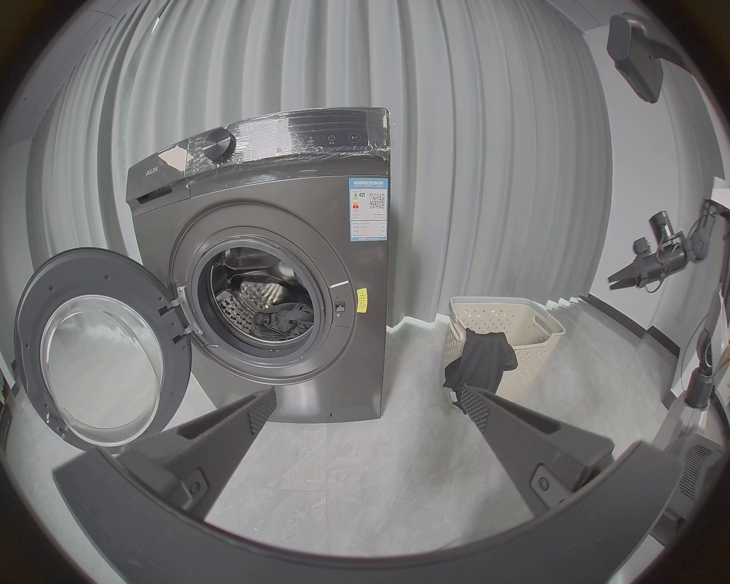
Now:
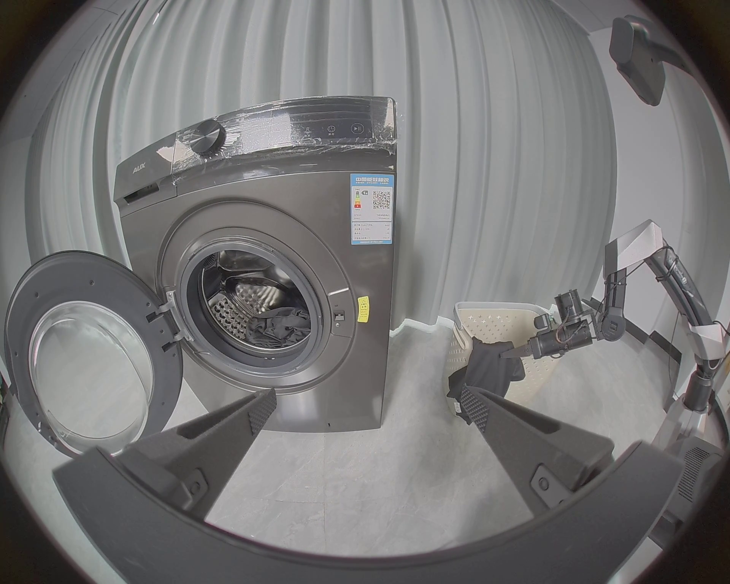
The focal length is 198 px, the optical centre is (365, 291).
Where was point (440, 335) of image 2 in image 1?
[438, 331]
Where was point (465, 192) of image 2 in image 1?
[460, 192]
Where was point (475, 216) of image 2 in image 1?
[470, 215]
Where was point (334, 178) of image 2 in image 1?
[334, 182]
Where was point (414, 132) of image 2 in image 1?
[410, 134]
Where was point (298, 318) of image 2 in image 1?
[301, 312]
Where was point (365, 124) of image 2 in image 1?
[361, 134]
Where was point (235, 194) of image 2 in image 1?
[245, 196]
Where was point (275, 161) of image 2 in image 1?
[281, 167]
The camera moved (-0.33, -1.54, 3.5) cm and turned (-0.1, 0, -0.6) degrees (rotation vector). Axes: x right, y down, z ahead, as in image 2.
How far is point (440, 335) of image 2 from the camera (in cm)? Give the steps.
Same point in image 1: (438, 331)
Lens distortion: small
Corrected for the turn = (438, 331) rotated by (0.1, 0, 0.6) degrees = (438, 331)
Disparity in y = 331 − 335 = -4 px, too small to triangulate
Depth ≈ 104.4 cm
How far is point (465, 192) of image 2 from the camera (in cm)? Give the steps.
Same point in image 1: (460, 192)
Lens distortion: too large to triangulate
Depth ≈ 83.9 cm
